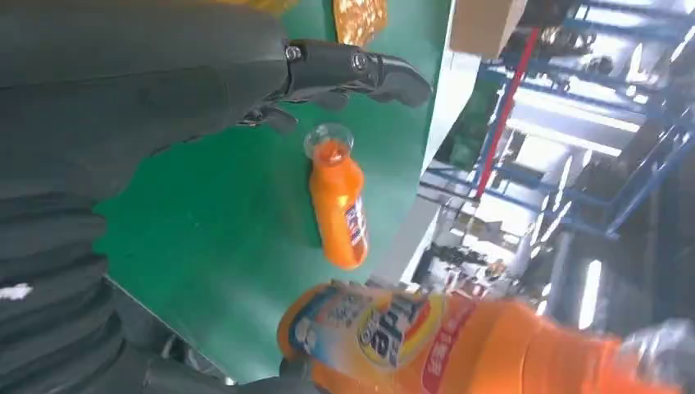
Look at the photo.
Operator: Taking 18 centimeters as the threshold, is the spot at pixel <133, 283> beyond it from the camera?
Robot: Yes
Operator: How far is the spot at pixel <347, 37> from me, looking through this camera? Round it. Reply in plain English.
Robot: It's roughly 45 centimeters from the lens.
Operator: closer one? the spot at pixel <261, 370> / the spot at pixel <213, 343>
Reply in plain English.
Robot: The spot at pixel <213, 343> is the nearer one.
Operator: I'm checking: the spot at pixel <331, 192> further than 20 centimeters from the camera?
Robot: Yes
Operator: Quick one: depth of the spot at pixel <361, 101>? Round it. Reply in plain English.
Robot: Looks like 57 centimeters.
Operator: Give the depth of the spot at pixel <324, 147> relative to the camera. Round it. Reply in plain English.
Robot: About 45 centimeters.
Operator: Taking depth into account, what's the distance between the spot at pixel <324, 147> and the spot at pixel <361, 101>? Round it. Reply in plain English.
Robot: About 16 centimeters.
